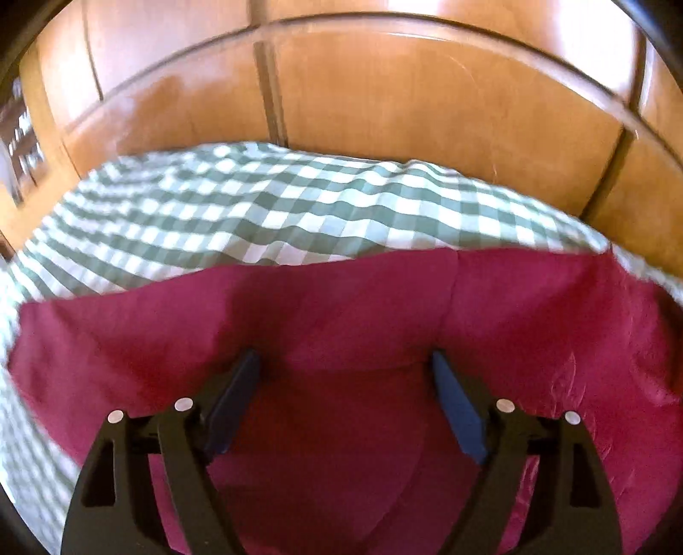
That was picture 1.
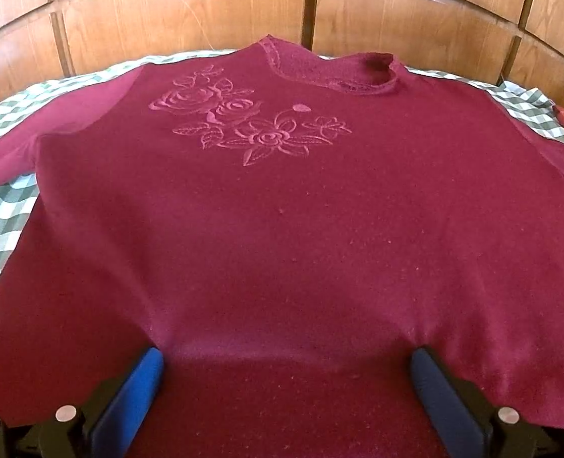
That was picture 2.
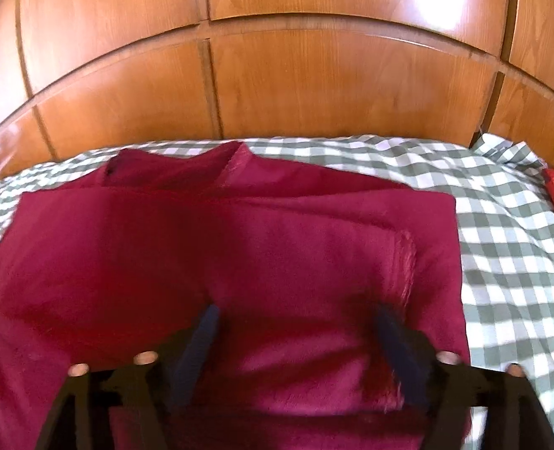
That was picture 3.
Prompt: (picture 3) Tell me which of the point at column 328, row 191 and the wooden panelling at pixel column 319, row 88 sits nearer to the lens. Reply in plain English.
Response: Checking the point at column 328, row 191 against the wooden panelling at pixel column 319, row 88, the one with less depth is the point at column 328, row 191.

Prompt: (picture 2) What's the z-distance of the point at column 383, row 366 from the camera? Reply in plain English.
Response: From the lens, the point at column 383, row 366 is about 9.3 cm away.

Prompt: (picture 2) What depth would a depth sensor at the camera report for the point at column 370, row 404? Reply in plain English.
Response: Measured from the camera, the point at column 370, row 404 is 8.4 cm away.

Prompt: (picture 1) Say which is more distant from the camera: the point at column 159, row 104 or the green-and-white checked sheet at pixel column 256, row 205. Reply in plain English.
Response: Measured from the camera, the farther of the point at column 159, row 104 and the green-and-white checked sheet at pixel column 256, row 205 is the point at column 159, row 104.

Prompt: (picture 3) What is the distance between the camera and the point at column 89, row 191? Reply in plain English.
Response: The camera sees the point at column 89, row 191 at a depth of 15.7 cm.

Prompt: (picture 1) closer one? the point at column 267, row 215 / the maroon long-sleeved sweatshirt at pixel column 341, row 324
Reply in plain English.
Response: When the point at column 267, row 215 and the maroon long-sleeved sweatshirt at pixel column 341, row 324 are compared by distance to the camera, the closer is the maroon long-sleeved sweatshirt at pixel column 341, row 324.

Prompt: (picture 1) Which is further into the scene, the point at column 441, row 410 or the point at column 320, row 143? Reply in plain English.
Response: Of the point at column 441, row 410 and the point at column 320, row 143, the one sitting further away is the point at column 320, row 143.

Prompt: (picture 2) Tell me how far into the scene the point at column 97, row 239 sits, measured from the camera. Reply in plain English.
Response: The camera is separated from the point at column 97, row 239 by 12.3 cm.

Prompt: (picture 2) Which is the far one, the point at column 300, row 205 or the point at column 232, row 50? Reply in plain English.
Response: Of the two, the point at column 300, row 205 and the point at column 232, row 50, the farther is the point at column 232, row 50.

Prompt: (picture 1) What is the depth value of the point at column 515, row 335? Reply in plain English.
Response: Looking through the camera, the point at column 515, row 335 is about 10.1 cm away.

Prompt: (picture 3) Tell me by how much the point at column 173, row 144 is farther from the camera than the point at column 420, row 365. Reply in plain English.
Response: The additional distance from the camera to the point at column 173, row 144, beyond the point at column 420, row 365, is 20.8 cm.

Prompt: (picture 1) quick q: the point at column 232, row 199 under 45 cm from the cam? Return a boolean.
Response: True

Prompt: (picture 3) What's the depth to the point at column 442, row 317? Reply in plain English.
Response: From the lens, the point at column 442, row 317 is about 9.6 cm away.

